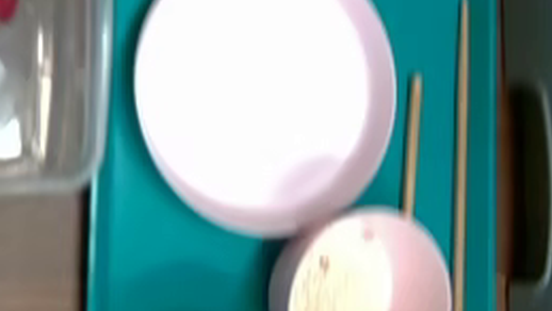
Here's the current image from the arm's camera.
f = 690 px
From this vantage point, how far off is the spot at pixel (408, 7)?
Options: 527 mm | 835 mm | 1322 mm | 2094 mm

527 mm

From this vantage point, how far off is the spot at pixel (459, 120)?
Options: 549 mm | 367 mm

549 mm

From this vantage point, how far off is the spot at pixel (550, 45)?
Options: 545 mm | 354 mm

545 mm

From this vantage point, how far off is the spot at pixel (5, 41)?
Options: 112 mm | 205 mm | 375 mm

375 mm

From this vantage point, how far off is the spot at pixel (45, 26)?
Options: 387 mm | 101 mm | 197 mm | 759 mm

387 mm

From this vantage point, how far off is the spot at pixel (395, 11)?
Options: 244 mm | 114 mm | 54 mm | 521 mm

521 mm

